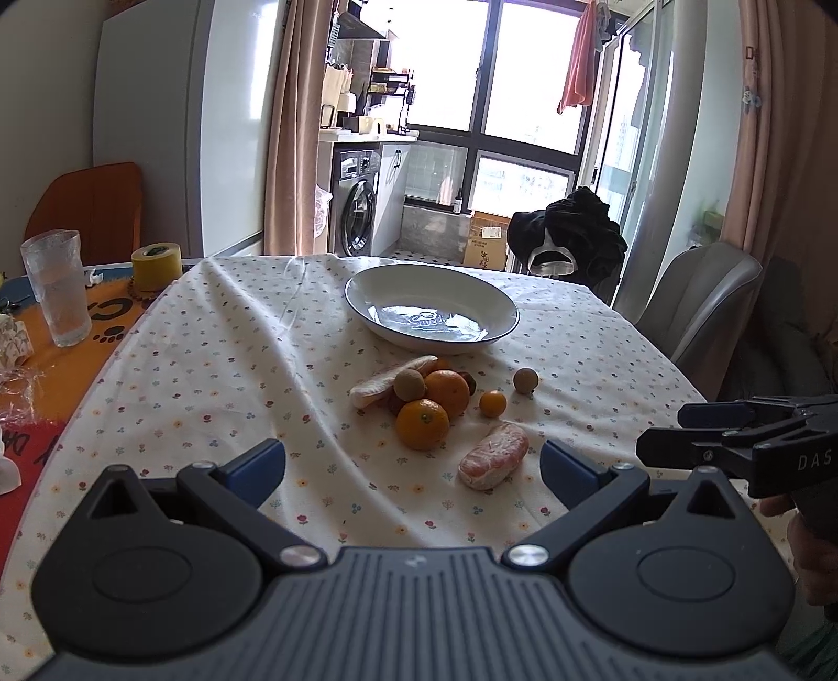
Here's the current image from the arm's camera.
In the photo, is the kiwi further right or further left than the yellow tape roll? right
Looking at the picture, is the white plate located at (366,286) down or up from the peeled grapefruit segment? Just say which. up
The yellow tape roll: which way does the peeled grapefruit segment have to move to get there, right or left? left
